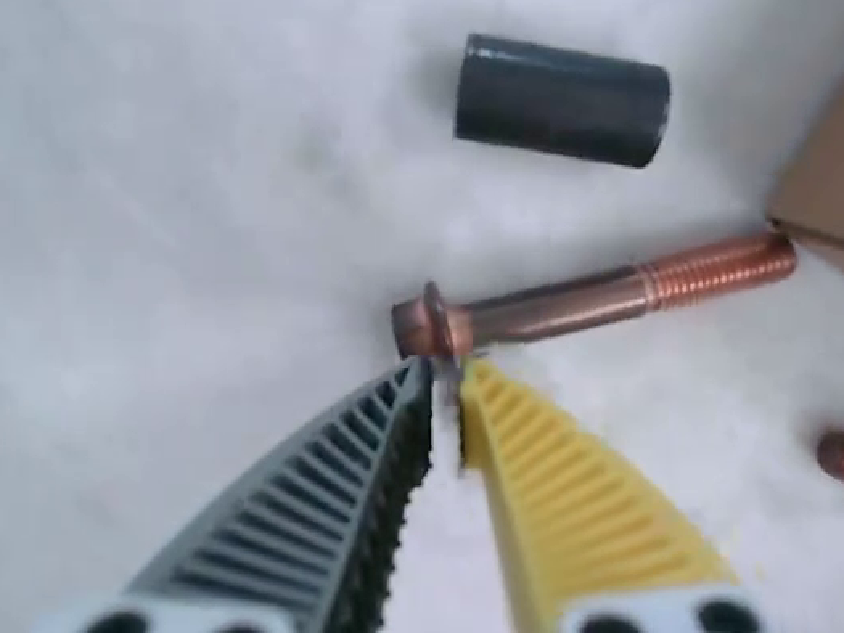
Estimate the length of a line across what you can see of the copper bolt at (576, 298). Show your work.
Actual size ~ 7.6 cm
Opposite edges: (394, 327), (796, 264)
Size in the image = sqrt((796 - 394)**2 + (327 - 264)**2) = 407 px
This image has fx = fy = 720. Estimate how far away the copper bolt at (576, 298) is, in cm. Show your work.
Distance from the camera = focal length * actual size / size in the image = 720 * 7.6 / 407 = 13.4 cm
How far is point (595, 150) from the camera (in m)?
0.122
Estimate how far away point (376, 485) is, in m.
0.096
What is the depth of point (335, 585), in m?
0.078
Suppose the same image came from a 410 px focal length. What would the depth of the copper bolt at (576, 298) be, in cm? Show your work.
Distance from the camera = focal length * actual size / size in the image = 410 * 7.6 / 407 = 7.7 cm
